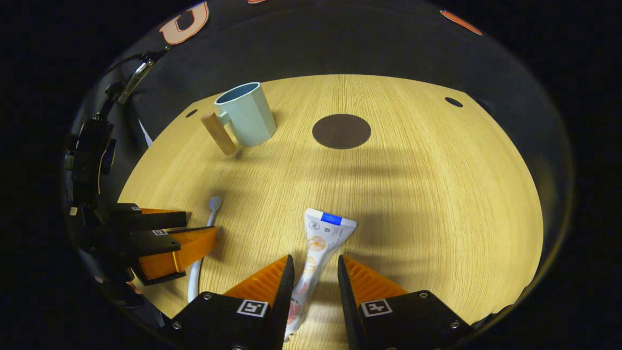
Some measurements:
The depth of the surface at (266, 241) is 0.166 meters.
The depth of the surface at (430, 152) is 0.200 meters.
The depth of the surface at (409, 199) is 0.166 meters.
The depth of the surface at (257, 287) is 0.084 meters.
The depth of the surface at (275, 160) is 0.235 meters.
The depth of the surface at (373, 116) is 0.264 meters.
